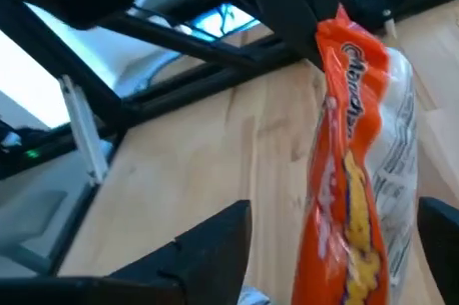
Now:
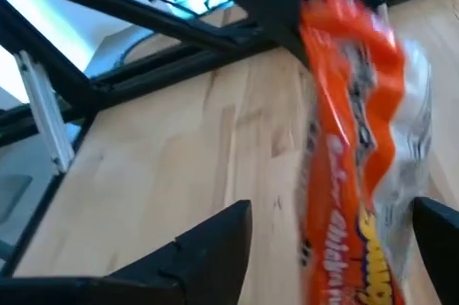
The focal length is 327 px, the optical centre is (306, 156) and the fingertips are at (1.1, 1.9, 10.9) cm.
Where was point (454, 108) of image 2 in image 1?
out of view
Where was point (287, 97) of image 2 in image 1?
[303, 108]
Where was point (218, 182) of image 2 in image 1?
[242, 187]
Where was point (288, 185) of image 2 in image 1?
[306, 186]
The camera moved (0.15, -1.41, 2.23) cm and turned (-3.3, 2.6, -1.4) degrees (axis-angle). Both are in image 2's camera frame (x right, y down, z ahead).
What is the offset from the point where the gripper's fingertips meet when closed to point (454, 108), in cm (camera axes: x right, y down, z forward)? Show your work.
Match in image 1: out of view, so can't triangulate
Depth by eye ≈ 25.9 cm
Right of the camera ≈ 11.9 cm
Down from the camera ≈ -3.9 cm
Offset = (right, down, depth) − fingertips = (11.9, -3.9, 25.9) − (1.1, 1.9, 10.9) = (10.8, -5.8, 15.0) cm
Between the fingers? no
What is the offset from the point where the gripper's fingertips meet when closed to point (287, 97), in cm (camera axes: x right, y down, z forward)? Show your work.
Match in image 1: (303, 108)
Lens distortion: small
With the camera's turn undone = (303, 108) rotated by (3.3, -2.6, 1.4) degrees = (289, 88)
Shift in y = 88 − 97 = -9 px, too small to triangulate
Depth by eye ≈ 34.1 cm
Right of the camera = (x − centre x) × depth / focal length = (287 − 306) × 34.1 / 327 = -2.0 cm
Down from the camera = (y − centre y) × depth / focal length = (97 − 156) × 34.1 / 327 = -6.2 cm
Offset = (right, down, depth) − fingertips = (-2.0, -6.2, 34.1) − (1.1, 1.9, 10.9) = (-3.1, -8.1, 23.2) cm
Between the fingers? no
